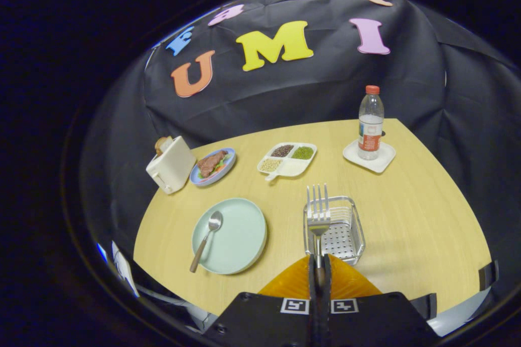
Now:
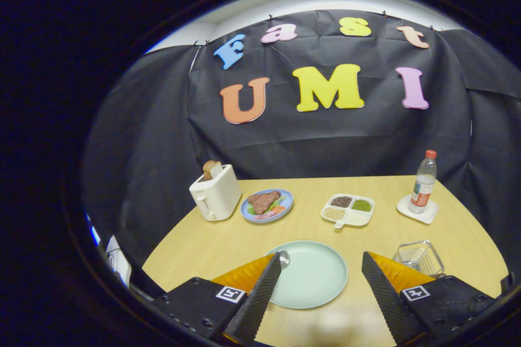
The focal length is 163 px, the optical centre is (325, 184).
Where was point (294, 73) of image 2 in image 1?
[237, 40]
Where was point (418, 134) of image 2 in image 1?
[381, 79]
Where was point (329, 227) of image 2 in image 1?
[264, 180]
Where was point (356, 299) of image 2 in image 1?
[280, 263]
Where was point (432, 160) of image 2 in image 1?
[374, 96]
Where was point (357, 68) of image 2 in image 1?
[304, 23]
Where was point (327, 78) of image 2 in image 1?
[271, 37]
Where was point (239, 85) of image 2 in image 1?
[187, 63]
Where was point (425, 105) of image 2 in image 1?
[385, 51]
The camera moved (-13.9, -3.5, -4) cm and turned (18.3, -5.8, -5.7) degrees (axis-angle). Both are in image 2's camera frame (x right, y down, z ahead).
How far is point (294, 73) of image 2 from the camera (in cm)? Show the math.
Match in image 1: (237, 40)
Lens distortion: too large to triangulate
Estimated depth ≈ 67.8 cm
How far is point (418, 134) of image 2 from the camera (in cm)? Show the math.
Match in image 1: (381, 79)
Lens distortion: too large to triangulate
Estimated depth ≈ 78.0 cm
